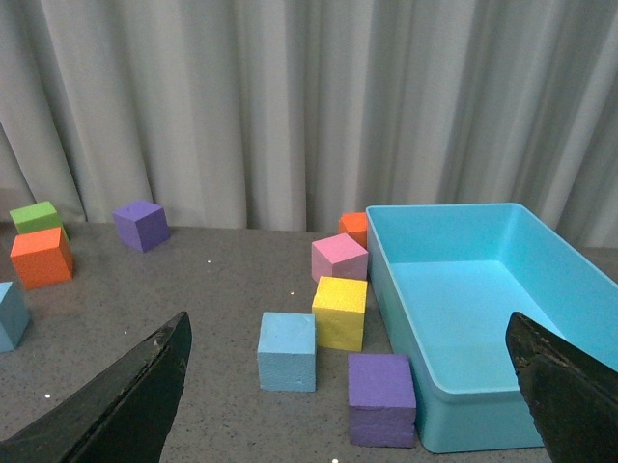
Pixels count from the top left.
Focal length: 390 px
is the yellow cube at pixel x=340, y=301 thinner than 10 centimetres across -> yes
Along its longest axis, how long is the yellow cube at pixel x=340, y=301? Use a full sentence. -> Judging from the image, the yellow cube at pixel x=340, y=301 is about 8.4 centimetres long.
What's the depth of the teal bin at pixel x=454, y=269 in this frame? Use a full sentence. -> The teal bin at pixel x=454, y=269 lies at roughly 60.4 centimetres from the camera.
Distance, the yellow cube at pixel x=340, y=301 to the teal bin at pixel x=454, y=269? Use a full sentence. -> As the crow flies, the yellow cube at pixel x=340, y=301 to the teal bin at pixel x=454, y=269 is 24.9 centimetres.
